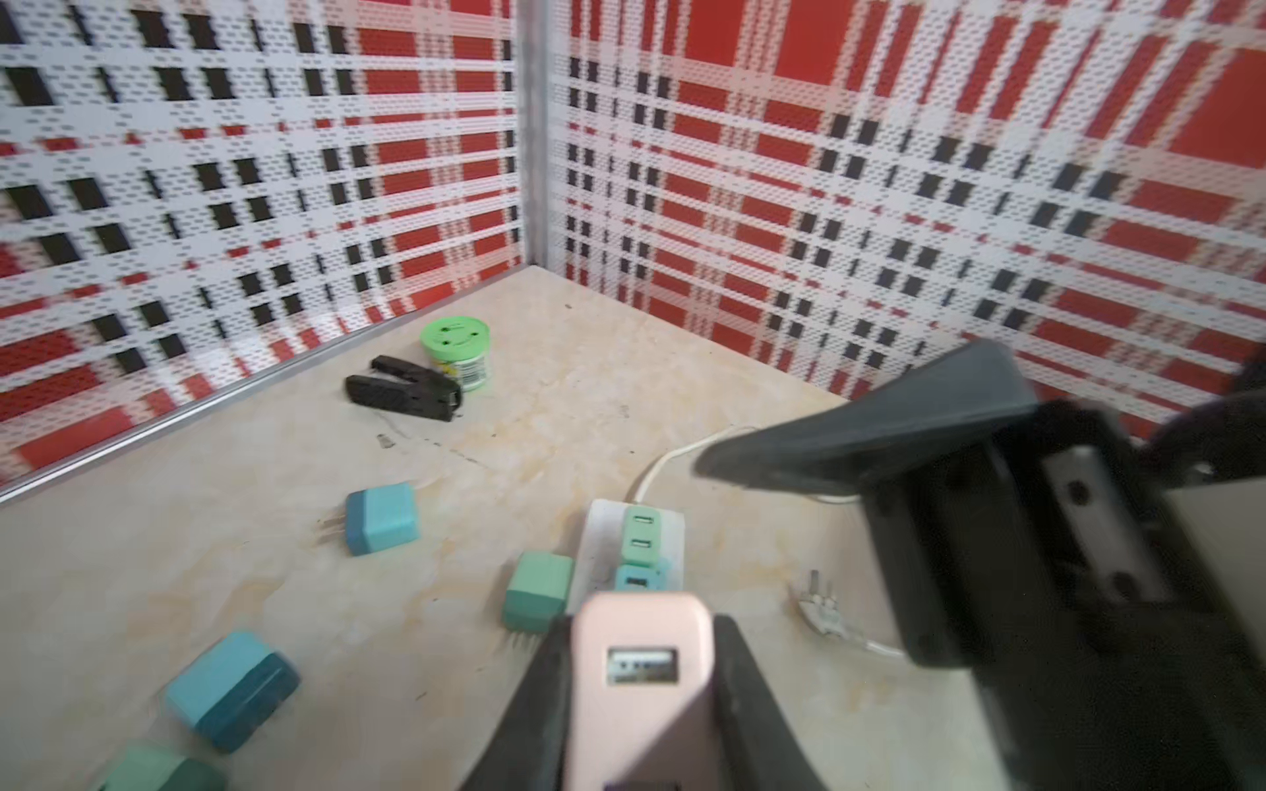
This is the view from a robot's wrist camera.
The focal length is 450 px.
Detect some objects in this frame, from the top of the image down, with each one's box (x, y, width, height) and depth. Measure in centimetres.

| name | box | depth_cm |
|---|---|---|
| green plastic container | [421, 316, 70, 76] | 46.0 |
| black clamp | [345, 356, 117, 65] | 43.2 |
| white power strip | [566, 499, 119, 115] | 32.4 |
| green usb charger | [620, 506, 42, 63] | 28.6 |
| white power plug | [792, 570, 114, 89] | 32.4 |

